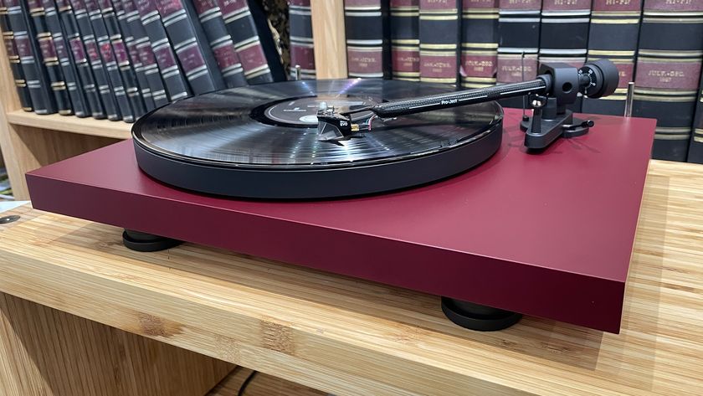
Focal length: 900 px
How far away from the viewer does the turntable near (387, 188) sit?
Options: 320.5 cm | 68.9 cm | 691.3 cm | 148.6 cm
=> 68.9 cm
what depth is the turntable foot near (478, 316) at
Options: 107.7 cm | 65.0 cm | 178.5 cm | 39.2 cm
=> 65.0 cm
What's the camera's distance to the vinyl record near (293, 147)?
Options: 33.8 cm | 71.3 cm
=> 71.3 cm
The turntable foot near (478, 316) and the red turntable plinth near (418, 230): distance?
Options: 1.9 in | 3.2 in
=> 3.2 in
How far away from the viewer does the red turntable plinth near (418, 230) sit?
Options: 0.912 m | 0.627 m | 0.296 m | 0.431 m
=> 0.627 m
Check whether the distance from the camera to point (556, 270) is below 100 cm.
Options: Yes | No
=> Yes
